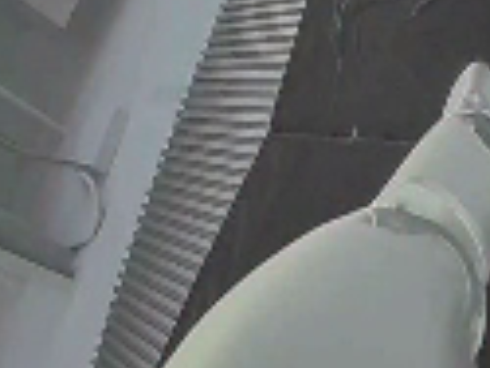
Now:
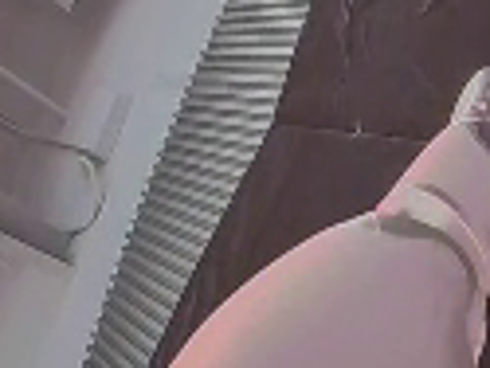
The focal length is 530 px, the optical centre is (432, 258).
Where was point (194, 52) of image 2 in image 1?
[190, 64]
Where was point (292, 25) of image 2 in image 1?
[286, 33]
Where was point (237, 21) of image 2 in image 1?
[231, 32]
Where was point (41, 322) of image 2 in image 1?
[45, 338]
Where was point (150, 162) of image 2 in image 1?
[150, 174]
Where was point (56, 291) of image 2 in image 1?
[60, 306]
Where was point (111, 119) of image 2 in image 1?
[110, 133]
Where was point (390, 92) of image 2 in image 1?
[384, 96]
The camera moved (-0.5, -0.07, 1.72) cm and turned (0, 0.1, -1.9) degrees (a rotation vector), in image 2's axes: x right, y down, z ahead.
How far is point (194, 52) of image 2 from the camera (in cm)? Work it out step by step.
In image 1: (190, 64)
Lens distortion: too large to triangulate
Depth ≈ 149.6 cm
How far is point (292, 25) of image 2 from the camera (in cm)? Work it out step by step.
In image 1: (286, 33)
Lens distortion: too large to triangulate
Depth ≈ 124.2 cm
